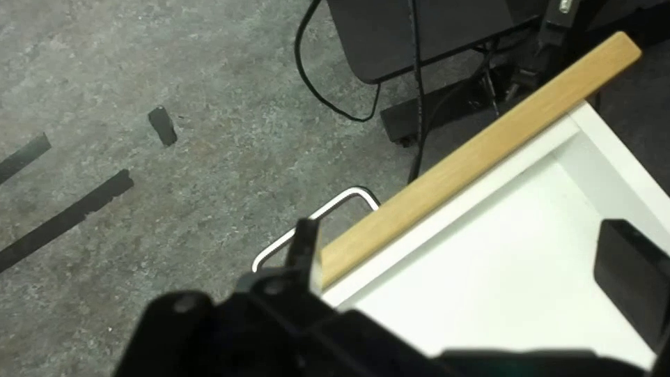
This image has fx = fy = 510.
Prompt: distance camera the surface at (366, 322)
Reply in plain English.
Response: 9.6 centimetres from the camera.

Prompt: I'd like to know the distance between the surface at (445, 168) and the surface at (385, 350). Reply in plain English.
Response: I'd say 20.9 centimetres.

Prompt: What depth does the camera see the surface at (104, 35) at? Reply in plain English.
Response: Roughly 126.5 centimetres.

